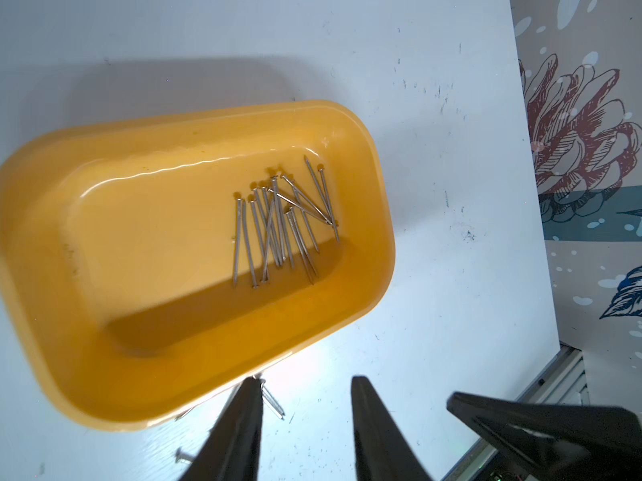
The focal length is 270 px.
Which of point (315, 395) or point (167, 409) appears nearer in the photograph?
point (167, 409)

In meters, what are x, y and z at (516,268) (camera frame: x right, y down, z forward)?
(0.315, 0.042, 0.453)

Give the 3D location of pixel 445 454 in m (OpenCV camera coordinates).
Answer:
(0.172, 0.277, 0.386)

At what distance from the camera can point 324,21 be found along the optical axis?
27.6 centimetres

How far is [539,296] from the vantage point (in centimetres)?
48.8

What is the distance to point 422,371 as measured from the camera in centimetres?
35.9

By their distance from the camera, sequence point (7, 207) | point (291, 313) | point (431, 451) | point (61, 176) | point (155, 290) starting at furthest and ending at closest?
point (431, 451) > point (291, 313) > point (155, 290) > point (61, 176) > point (7, 207)

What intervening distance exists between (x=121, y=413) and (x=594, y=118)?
0.68 m

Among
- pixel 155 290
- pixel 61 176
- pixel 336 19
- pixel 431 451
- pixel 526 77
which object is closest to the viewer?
pixel 61 176

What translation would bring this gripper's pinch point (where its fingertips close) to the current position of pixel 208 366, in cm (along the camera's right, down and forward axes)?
(-7.8, 3.7, 9.7)

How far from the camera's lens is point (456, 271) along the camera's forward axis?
38.4 cm

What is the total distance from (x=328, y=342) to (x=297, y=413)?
0.07 meters

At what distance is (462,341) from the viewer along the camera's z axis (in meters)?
0.40

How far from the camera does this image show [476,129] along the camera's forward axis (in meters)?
0.40

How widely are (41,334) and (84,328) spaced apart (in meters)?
0.05

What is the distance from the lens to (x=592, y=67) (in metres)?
0.43

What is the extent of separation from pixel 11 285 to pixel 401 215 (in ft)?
1.07

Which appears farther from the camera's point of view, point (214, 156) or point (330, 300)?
point (330, 300)

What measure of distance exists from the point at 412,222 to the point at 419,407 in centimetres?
22.5

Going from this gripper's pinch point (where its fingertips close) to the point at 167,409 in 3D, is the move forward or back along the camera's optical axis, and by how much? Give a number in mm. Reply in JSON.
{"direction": "forward", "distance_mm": 67}

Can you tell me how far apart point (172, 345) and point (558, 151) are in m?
0.65

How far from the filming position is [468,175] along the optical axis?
15.33 inches

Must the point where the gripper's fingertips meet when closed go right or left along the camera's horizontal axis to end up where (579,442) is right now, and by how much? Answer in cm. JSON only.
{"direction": "right", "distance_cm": 13.5}

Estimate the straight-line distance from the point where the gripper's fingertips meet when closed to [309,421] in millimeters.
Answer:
226

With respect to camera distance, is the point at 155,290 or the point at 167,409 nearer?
the point at 167,409

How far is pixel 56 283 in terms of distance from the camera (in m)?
0.17

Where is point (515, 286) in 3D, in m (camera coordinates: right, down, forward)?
(0.315, 0.070, 0.453)
